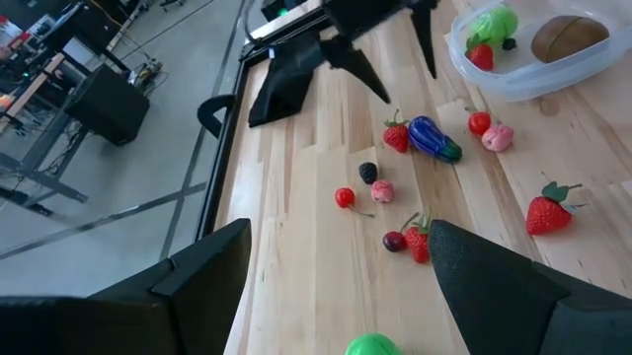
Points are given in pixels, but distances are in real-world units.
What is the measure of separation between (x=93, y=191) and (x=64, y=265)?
0.790 m

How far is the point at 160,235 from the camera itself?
212.1 centimetres

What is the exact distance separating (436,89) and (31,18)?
14.143 ft

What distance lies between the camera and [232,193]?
531 millimetres

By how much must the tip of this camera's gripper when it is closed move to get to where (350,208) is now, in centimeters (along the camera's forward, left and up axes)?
(29.0, -2.9, -1.6)

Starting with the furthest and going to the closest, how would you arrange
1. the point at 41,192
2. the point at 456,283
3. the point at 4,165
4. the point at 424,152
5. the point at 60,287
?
the point at 41,192
the point at 4,165
the point at 60,287
the point at 424,152
the point at 456,283

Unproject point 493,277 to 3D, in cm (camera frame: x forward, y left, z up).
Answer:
(7.5, -4.1, -2.3)

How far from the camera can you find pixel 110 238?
7.914 ft

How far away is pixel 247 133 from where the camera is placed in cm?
60.8

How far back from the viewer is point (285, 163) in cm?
50.8

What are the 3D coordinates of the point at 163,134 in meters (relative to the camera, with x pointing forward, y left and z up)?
(2.967, 1.445, 0.428)

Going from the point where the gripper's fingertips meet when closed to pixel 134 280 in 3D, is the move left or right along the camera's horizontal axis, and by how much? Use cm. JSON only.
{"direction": "left", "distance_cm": 4.6}

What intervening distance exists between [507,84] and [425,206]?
15.0cm

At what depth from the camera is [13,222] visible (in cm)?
359.9

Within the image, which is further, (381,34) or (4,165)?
(4,165)

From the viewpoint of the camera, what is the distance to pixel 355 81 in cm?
53.3

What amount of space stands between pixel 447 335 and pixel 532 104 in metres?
0.267

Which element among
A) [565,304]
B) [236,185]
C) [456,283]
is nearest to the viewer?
[565,304]

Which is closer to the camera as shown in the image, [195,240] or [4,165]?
[195,240]

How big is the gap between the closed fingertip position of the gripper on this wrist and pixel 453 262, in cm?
3.4

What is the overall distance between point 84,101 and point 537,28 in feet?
11.384

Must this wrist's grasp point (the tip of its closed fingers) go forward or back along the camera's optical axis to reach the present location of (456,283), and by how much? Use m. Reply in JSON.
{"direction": "back", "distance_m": 0.020}

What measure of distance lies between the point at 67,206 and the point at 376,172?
3718 millimetres

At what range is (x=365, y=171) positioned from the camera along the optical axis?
0.399 meters

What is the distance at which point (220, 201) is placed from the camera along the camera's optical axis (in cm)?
53.5

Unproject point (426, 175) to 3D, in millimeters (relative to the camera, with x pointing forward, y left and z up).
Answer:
(373, -125, 6)

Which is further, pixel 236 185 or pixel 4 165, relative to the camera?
pixel 4 165
